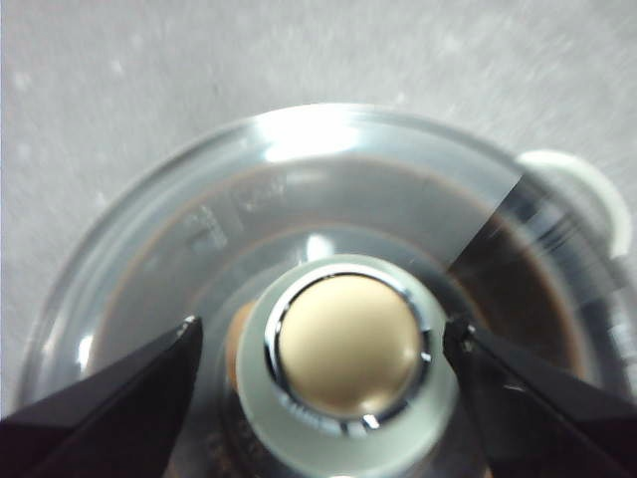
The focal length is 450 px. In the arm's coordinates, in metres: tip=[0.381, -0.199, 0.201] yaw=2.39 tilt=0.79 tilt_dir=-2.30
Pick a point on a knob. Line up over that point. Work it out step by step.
Knob: at (349, 350)
Going straight down, the gripper lands at: (325, 331)
Offset right in the picture: about 0.007 m
Offset up in the picture: about -0.006 m
Picture right, in the arm's axes = (cos(yaw), sin(yaw)) = (cos(2.39), sin(2.39)) = (-0.731, 0.683)
Picture up, in the arm's axes = (-sin(yaw), cos(yaw)) = (-0.683, -0.731)
Move = offset right * picture right + offset up * picture up = 0.007 * (-0.731, 0.683) + (-0.006) * (-0.683, -0.731) = (-0.001, 0.009) m
Goal = tip + move = (0.381, -0.199) + (-0.001, 0.009) = (0.380, -0.190) m
Length of the move = sqrt((-0.001)^2 + 0.009^2) = 0.009 m
Already lined up (within 0.02 m)? 0.009 < 0.02, so yes
